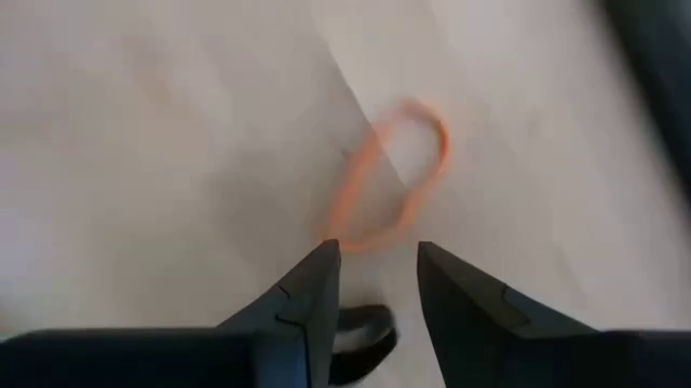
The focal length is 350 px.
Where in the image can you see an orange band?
(391,178)

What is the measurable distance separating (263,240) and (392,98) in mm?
87

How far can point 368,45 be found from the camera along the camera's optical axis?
153 mm

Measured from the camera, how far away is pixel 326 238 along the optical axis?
0.16 meters

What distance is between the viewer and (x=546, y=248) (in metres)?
0.16

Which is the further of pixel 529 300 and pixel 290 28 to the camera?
pixel 290 28

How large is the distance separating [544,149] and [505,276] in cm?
6.2

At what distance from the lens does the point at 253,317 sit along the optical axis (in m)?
0.06

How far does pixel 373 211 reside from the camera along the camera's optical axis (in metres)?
0.16

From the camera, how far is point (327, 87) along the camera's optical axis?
0.506 feet

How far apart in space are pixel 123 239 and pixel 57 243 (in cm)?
3.0

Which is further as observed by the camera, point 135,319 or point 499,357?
point 135,319

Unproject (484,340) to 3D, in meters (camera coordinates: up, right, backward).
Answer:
(-0.028, 0.026, -0.065)

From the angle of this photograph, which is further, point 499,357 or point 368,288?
point 368,288

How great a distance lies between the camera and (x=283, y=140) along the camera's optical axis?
0.510 feet

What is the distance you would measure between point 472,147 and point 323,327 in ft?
0.38

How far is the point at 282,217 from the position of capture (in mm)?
158

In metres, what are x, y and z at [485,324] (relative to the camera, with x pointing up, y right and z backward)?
(-0.025, 0.026, -0.065)

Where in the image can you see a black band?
(362, 322)
